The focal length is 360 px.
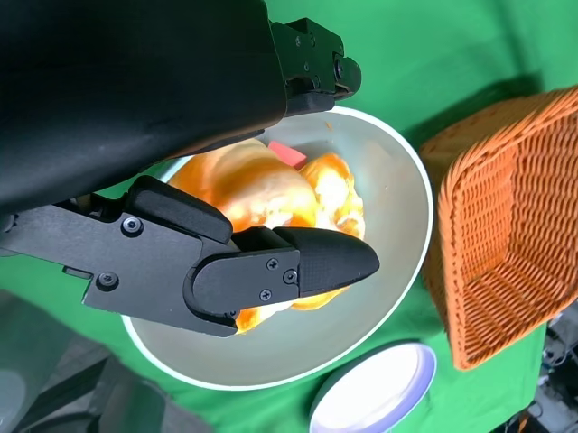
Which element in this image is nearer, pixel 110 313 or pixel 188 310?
pixel 188 310

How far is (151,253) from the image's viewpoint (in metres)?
0.097

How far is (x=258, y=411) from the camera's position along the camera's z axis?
16.70 inches

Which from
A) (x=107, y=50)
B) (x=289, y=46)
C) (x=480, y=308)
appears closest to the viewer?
(x=107, y=50)

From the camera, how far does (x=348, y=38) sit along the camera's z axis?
256 millimetres

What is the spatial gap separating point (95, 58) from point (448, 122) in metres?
0.323

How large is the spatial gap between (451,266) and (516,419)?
2.885 metres

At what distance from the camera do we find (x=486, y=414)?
71.7 centimetres

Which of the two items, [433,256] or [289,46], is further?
[433,256]

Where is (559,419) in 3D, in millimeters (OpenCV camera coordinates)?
(1669, 1278, 2212)

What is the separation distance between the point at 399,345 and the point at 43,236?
17.52 inches

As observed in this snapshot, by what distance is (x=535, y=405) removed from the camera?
230.7 cm

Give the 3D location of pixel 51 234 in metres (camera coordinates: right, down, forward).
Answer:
(-0.058, 0.004, 0.083)

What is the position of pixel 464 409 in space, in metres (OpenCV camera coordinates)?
(0.321, 0.364, 0.662)

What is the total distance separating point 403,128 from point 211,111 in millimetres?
265

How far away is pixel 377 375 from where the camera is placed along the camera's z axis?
487 millimetres

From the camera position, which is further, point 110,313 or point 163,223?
point 110,313

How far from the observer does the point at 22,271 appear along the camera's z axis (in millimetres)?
250

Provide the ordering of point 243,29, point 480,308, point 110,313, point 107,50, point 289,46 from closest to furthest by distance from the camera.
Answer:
point 107,50
point 243,29
point 289,46
point 110,313
point 480,308

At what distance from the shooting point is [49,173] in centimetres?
6.0

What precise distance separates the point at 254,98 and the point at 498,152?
0.752 feet

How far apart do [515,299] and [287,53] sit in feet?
1.475

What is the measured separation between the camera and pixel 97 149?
0.064 metres
